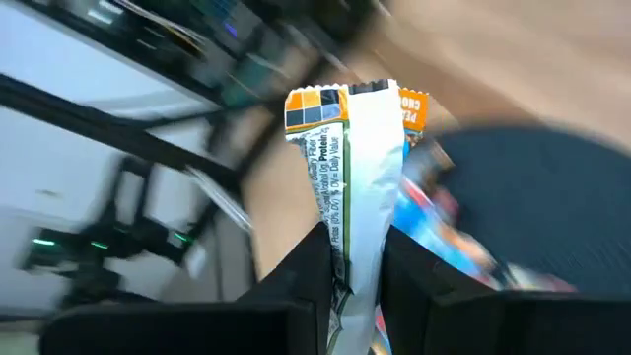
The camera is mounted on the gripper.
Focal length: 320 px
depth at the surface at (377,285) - 9.0 centimetres
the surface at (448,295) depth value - 5.9 centimetres
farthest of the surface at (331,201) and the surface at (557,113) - the surface at (557,113)
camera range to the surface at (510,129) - 28.6 centimetres
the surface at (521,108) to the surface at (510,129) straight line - 2.3 centimetres
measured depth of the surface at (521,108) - 28.8 centimetres
